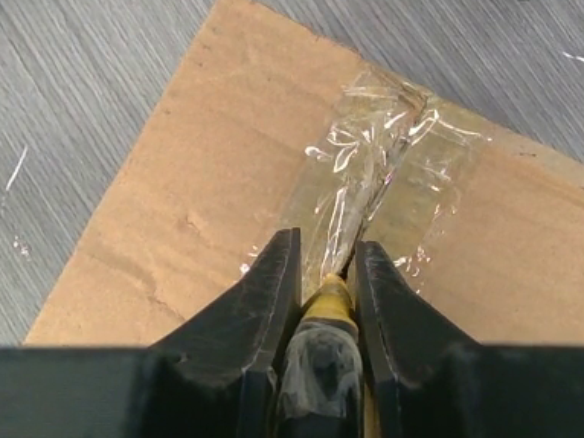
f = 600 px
Is the spot at <255, 86> farther from the camera than the spot at <35, 293>? Format: JSON Answer: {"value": false}
Is the spot at <427, 272> farther from the camera than the spot at <38, 219>? Format: JSON Answer: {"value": false}
Is the spot at <237, 344> farther from the camera than the spot at <224, 287>? Format: JSON Answer: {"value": false}
